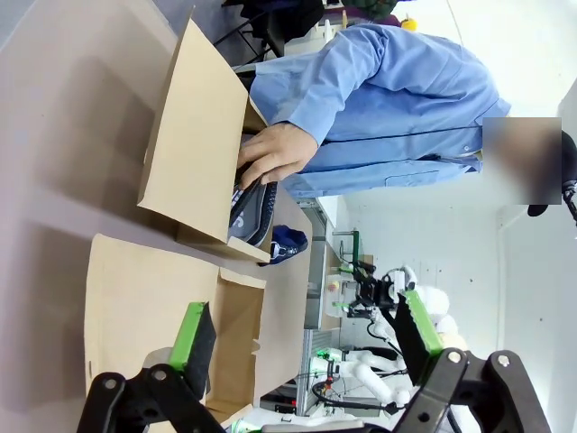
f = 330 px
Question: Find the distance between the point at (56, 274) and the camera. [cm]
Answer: Around 26.7 cm.

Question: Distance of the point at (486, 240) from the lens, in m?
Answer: Estimated at 3.625 m.

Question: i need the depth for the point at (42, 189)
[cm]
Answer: I'd estimate 25.2 cm.

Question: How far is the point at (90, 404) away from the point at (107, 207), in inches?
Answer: Around 12.3 in.

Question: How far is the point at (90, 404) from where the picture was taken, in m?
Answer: The camera is 0.074 m from the point at (90, 404).

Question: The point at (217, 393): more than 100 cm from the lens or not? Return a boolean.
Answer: False

